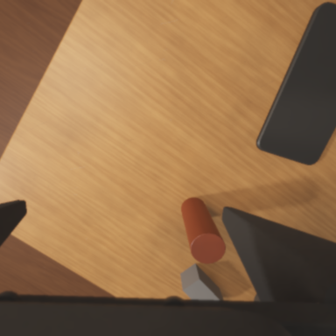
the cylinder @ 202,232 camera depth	8.1 inches
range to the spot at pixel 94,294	45.3 inches
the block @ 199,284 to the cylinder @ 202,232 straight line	4.7 inches
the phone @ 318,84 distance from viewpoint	9.8 inches
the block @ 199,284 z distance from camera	11.2 inches
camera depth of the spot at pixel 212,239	8.0 inches
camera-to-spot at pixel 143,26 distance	9.2 inches
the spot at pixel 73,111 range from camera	9.9 inches
